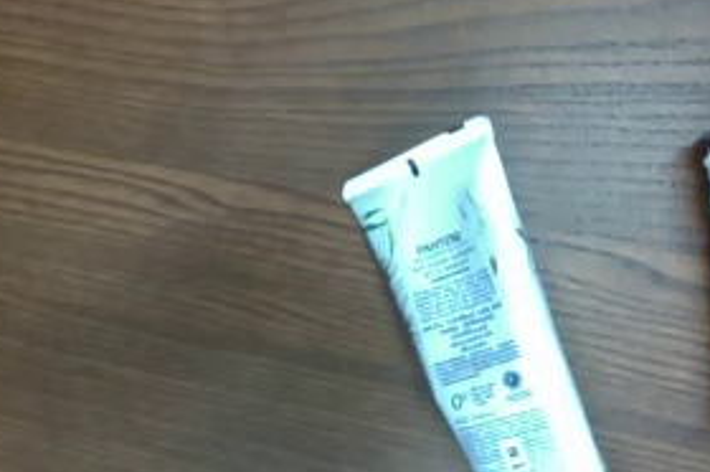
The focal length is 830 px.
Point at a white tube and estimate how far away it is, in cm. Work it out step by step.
Location: (429, 201)
Edges: (435, 398), (558, 343)
Span in the image = √((558 - 435)² + (398 - 343)²) = 135 px
Actual span ≈ 5.5 cm
Depth = focal length × actual span / span in the image = 830 × 5.5 / 135 = 33.8 cm
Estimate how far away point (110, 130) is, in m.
0.395
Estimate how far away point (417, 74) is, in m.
0.374
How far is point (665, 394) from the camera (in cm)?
36.1
